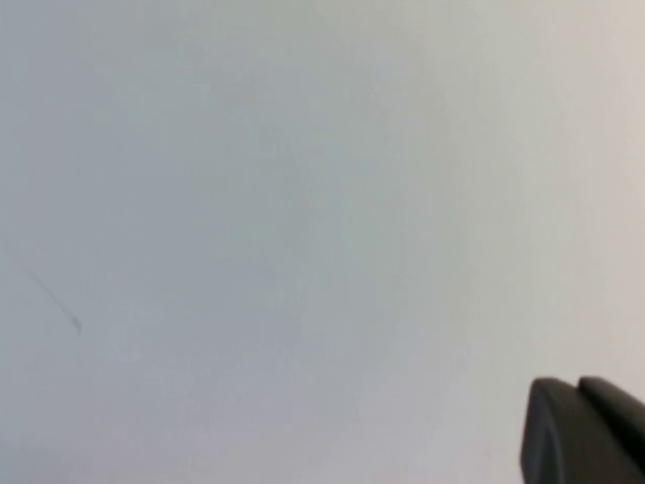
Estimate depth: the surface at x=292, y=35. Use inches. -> 12.1in
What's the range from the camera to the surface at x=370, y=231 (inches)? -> 12.8in
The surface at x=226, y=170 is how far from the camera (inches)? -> 12.3in
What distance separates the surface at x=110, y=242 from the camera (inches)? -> 12.3in
